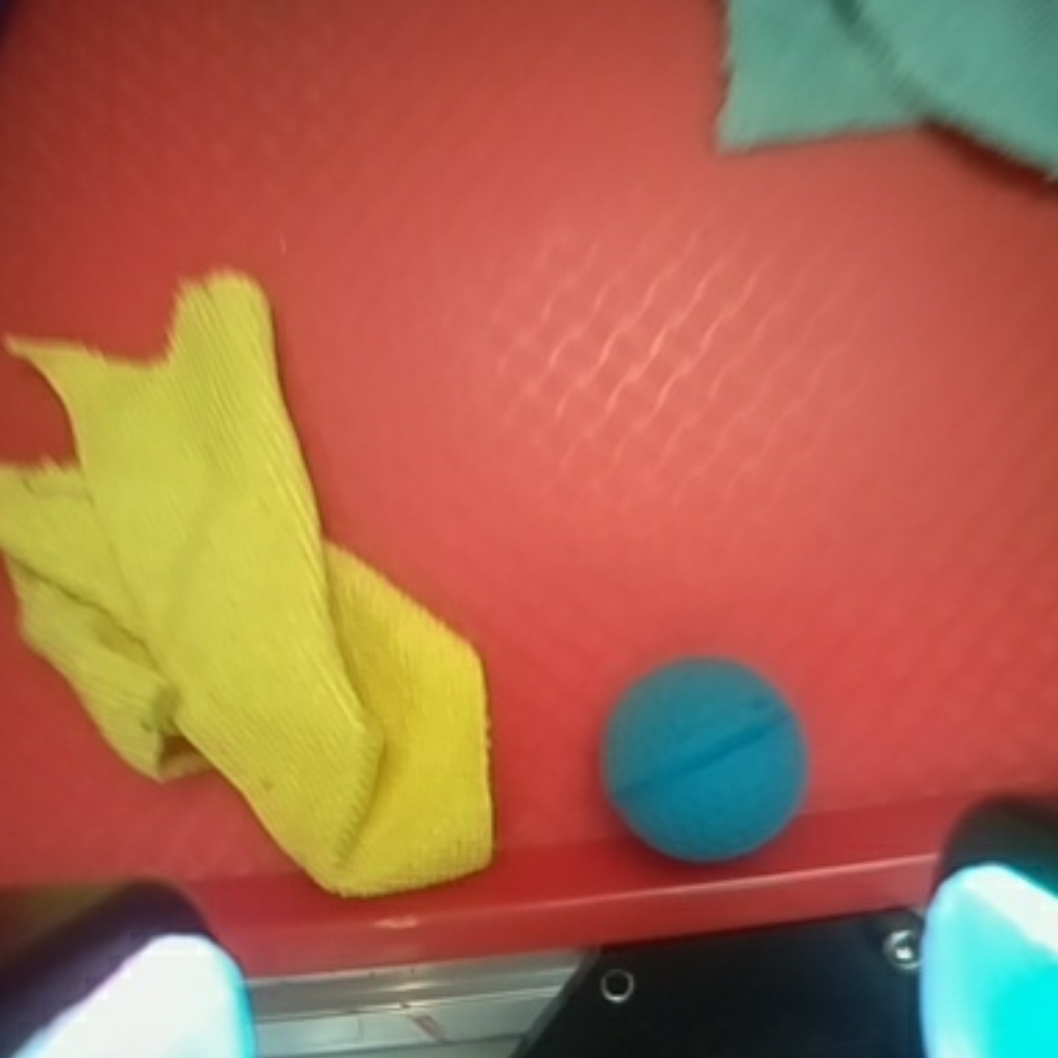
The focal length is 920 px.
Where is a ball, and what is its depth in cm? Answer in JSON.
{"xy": [706, 751], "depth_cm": 17.5}
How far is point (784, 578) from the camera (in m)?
0.210
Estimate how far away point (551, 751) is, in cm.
20.8
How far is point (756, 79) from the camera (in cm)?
20.8
